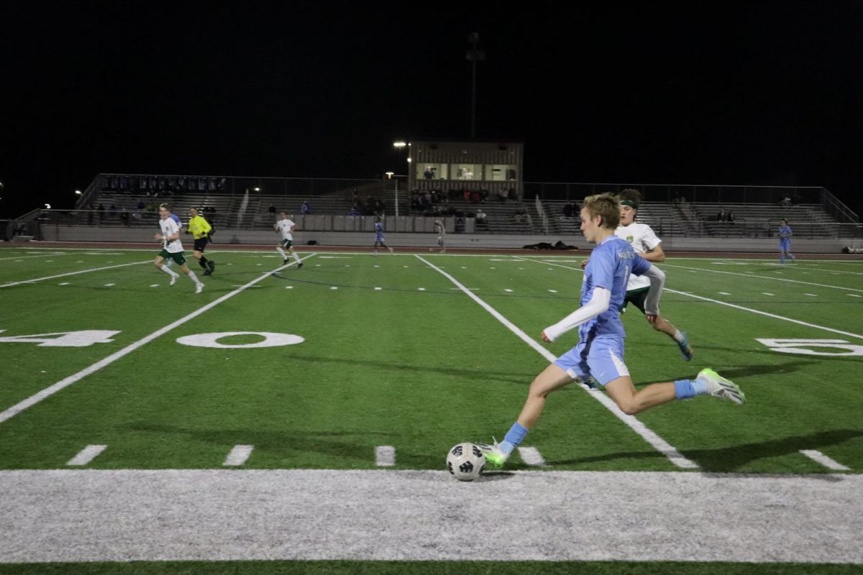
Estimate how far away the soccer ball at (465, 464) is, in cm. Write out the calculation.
Endpoints: (446, 461), (486, 461)
Real size ~ 23.4 cm
Apparent size = 486 - 446 = 40 px
Focal length ~ 790 px
Depth = focal length * real size / apparent size = 790 * 23.4 / 40 = 462.1 cm
